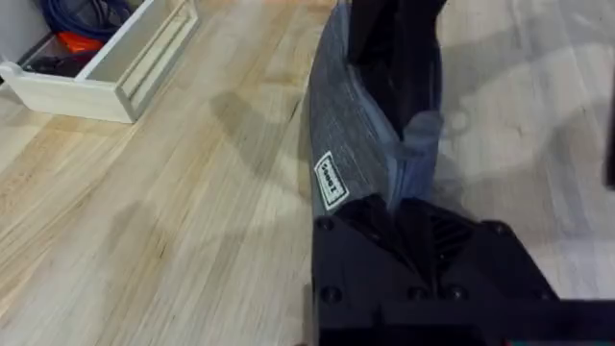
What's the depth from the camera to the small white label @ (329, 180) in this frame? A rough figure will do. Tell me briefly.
Approximately 0.22 meters.

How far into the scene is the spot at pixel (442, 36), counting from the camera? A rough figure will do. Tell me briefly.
About 0.41 meters from the camera.

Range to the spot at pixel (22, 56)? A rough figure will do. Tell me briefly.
0.32 meters.

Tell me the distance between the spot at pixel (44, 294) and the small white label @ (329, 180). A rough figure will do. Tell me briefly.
Best guess: 0.21 meters.

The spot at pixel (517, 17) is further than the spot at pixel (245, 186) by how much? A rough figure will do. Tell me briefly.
Approximately 0.15 meters.

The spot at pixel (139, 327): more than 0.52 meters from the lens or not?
No

